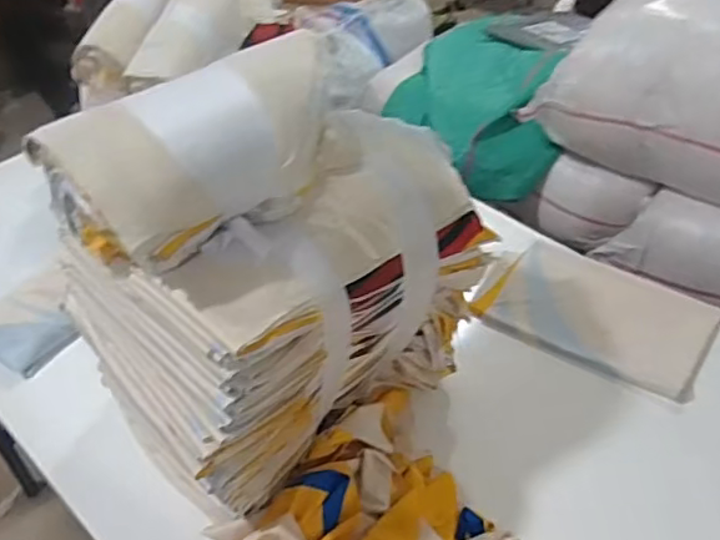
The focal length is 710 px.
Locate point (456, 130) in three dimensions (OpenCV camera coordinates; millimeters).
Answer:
(215, -313, 1645)

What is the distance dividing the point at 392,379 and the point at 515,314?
231 mm

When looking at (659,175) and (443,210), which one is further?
(659,175)

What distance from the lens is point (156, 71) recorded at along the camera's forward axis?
1.184 metres

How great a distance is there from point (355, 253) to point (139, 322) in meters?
0.219

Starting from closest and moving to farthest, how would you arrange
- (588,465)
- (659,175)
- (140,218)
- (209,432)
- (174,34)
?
(140,218) < (209,432) < (588,465) < (174,34) < (659,175)

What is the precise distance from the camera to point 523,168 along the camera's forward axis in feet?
4.972

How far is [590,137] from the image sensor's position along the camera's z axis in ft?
4.650

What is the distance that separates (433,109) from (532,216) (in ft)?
1.123

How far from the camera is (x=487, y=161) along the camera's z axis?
1497mm

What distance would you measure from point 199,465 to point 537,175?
3.611 feet

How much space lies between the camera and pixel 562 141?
1464 millimetres

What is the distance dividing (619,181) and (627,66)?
0.763ft

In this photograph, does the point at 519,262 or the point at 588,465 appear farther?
the point at 519,262

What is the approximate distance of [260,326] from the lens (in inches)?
23.31

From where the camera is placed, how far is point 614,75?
136.0 cm

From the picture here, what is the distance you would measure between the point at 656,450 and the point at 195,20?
0.963m

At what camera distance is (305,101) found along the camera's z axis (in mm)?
645

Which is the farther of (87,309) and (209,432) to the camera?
(87,309)

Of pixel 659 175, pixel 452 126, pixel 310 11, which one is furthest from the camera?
pixel 310 11

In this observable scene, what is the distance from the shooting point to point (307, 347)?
25.55 inches

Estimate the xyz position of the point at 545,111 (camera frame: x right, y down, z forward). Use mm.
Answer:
(360, -306, 1432)

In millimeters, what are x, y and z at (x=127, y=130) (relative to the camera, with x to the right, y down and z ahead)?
(-183, -109, 555)
